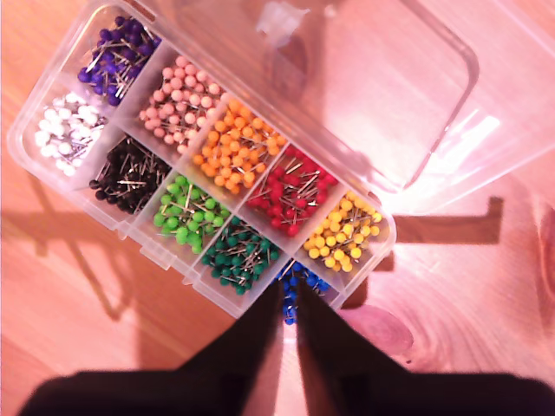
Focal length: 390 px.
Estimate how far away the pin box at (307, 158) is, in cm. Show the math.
Real size ≈ 19.4 cm
Opposite edges: (14, 158), (532, 158)
Size in the image = 532 − 14 = 518 px
Depth = focal length × real size ÷ size in the image = 390 × 19.4 ÷ 518 = 14.6 cm
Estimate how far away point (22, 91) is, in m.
0.146
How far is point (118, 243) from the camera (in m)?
0.158
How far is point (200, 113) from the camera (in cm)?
14.1
